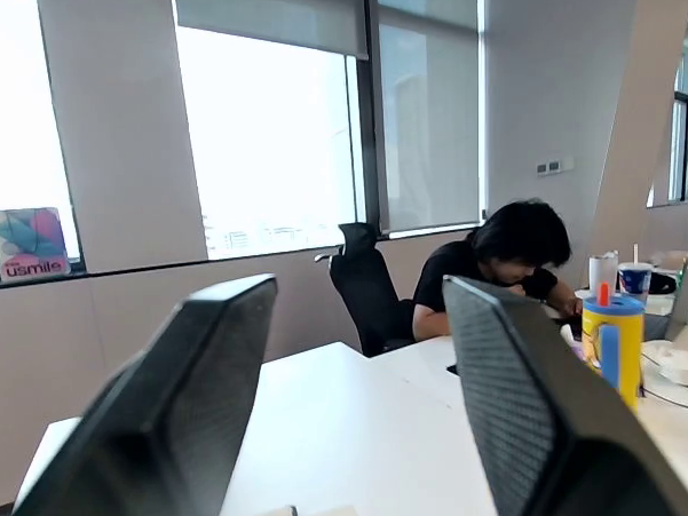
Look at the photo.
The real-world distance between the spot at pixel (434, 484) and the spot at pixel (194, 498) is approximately 20.2 in.
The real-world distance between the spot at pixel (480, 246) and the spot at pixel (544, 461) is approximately 44.8 in.
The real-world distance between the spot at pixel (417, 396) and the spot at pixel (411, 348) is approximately 10.1 in.
